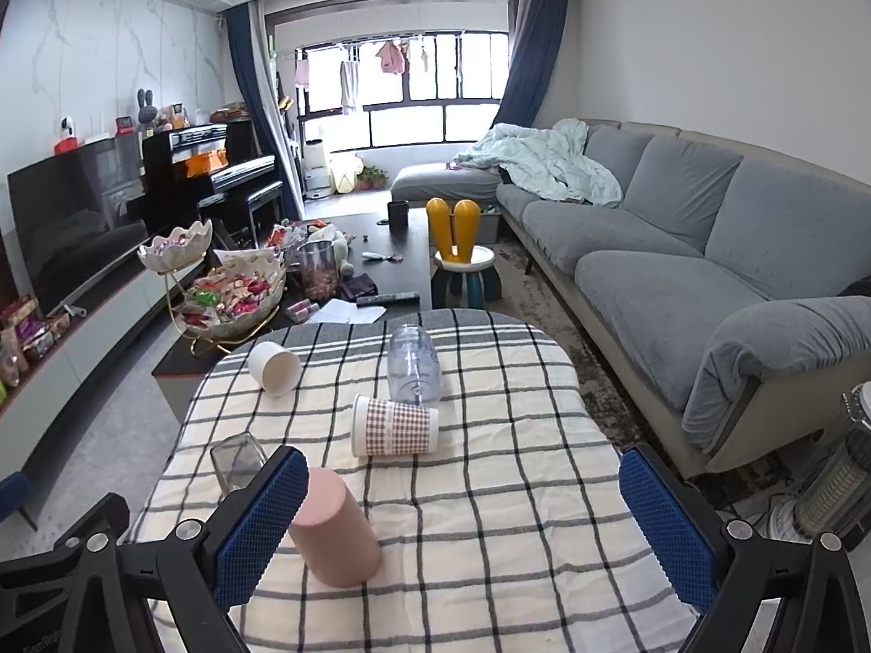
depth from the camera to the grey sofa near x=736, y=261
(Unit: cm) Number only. 109.7
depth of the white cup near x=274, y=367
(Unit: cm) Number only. 48.1
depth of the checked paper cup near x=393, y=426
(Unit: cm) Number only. 39.2
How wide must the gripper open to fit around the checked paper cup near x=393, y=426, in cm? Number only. 5.9
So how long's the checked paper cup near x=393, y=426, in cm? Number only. 9.2
